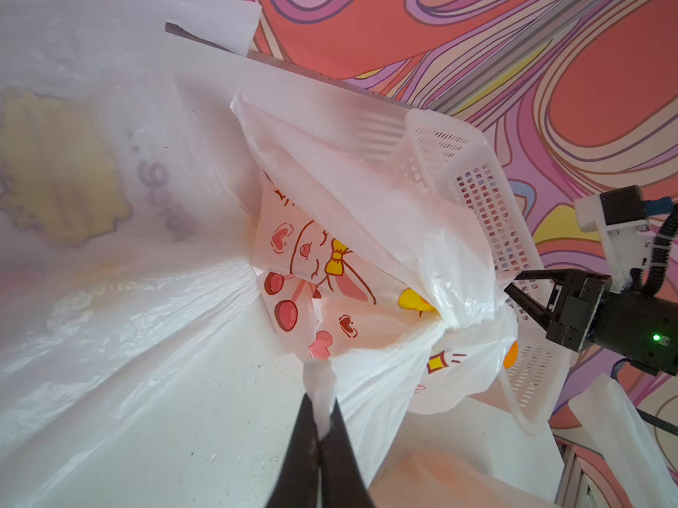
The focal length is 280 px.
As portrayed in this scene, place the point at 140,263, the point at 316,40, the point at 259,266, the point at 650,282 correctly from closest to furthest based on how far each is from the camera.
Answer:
the point at 140,263 < the point at 259,266 < the point at 650,282 < the point at 316,40

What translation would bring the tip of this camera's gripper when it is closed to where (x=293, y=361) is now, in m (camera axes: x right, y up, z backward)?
(-0.034, -0.043, -0.163)

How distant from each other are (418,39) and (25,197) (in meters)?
0.545

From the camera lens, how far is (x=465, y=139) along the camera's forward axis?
476 mm

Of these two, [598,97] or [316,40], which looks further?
[598,97]

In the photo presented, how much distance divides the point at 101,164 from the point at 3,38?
102mm

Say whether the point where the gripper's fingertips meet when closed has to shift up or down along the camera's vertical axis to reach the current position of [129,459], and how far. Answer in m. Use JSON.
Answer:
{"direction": "down", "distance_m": 0.070}

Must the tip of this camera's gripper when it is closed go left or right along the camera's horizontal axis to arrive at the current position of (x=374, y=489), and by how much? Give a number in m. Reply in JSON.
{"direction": "right", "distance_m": 0.041}

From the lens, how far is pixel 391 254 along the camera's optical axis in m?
0.137

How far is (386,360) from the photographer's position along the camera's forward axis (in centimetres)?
12.3

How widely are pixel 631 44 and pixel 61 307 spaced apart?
792mm

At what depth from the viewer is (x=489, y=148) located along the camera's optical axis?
0.499 meters

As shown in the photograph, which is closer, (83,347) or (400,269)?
(400,269)

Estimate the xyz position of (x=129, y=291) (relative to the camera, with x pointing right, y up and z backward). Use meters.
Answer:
(-0.150, -0.025, -0.190)

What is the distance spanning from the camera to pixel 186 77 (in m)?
0.271

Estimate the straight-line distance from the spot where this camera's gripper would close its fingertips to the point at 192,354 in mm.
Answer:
152

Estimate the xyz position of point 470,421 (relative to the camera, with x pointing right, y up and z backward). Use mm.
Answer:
(178, -215, -410)

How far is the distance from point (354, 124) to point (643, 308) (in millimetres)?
383

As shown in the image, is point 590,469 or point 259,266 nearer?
point 259,266

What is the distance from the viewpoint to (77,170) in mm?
188

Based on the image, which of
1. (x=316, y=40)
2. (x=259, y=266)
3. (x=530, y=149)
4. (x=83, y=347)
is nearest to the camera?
(x=83, y=347)

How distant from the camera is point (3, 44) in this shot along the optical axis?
0.588ft

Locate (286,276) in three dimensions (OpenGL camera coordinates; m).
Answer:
(-0.042, -0.016, -0.219)

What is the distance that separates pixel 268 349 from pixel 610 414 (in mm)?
284

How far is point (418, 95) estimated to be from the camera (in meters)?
0.632

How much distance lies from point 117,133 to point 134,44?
0.318ft

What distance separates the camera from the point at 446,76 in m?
0.602
